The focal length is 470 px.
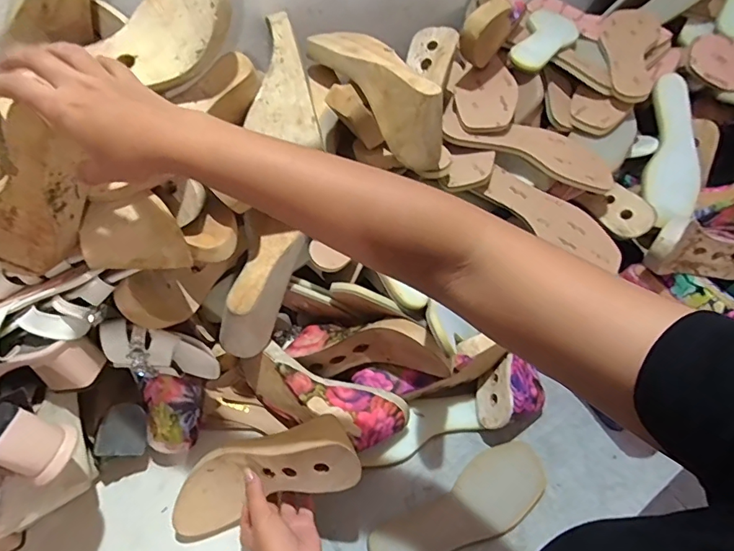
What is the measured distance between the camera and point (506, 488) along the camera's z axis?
58.8 centimetres

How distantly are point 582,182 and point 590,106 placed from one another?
0.149 meters

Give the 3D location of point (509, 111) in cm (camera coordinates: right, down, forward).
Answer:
(18.9, -21.7, 63.5)

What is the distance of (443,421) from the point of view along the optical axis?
63.4cm

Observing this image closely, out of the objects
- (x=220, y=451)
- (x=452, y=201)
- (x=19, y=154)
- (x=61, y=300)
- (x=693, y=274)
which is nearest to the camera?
(x=452, y=201)

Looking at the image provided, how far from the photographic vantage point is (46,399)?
499mm

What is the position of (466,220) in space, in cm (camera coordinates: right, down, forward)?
(6.3, -3.5, 30.0)

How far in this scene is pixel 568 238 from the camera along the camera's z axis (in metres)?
0.614

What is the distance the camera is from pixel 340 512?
1.810 ft

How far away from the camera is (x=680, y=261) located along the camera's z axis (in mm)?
675

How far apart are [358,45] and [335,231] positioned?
36.0cm

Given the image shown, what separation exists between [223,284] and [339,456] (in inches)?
11.16

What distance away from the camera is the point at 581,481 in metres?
0.600

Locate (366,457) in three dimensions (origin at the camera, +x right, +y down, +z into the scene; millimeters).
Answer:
(0, 233, 597)

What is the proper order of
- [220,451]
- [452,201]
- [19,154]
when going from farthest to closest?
1. [220,451]
2. [19,154]
3. [452,201]

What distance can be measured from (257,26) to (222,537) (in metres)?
0.616

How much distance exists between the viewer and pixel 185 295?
0.546 m

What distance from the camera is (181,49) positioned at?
452 millimetres

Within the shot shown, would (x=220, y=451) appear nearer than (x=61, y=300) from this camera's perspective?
No

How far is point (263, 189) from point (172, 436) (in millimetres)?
379

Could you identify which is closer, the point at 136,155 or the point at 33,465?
the point at 136,155

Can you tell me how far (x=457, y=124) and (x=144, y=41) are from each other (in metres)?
0.375

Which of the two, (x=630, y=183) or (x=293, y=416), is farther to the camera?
(x=630, y=183)
